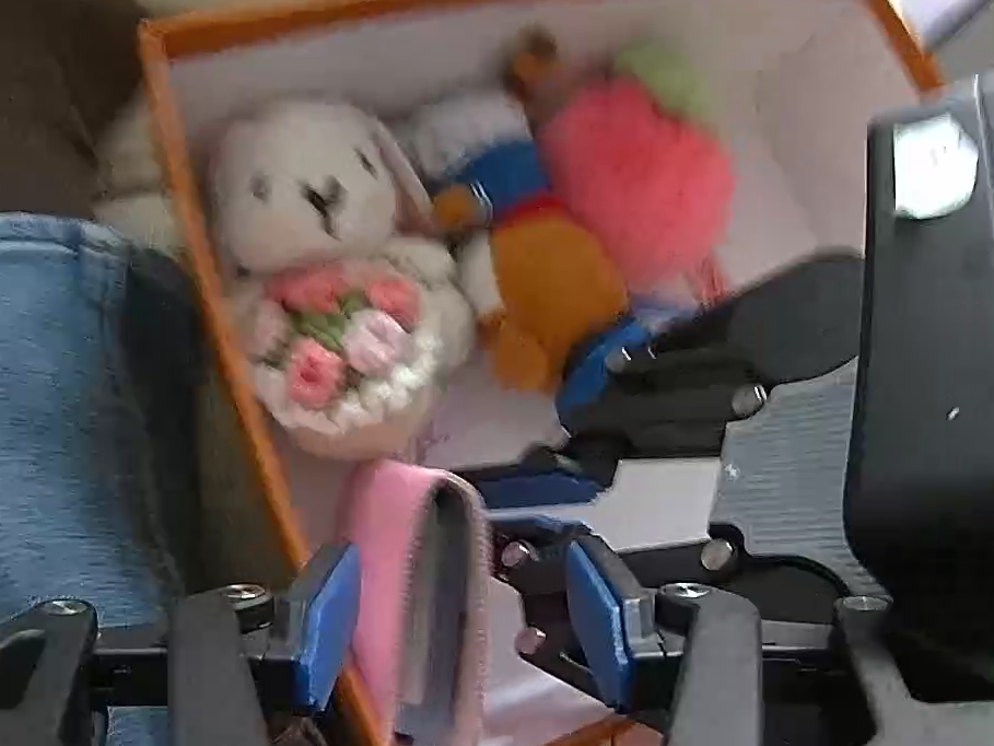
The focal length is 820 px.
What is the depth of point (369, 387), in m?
0.237
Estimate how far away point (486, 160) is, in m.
0.282
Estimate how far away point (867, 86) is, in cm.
32.4
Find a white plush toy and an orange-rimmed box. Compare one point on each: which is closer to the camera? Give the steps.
White plush toy: at (310, 183), depth ≈ 24.3 cm
Orange-rimmed box: at (802, 49), depth ≈ 33.3 cm
Compare the depths: 24.3 < 33.3
Closer: white plush toy
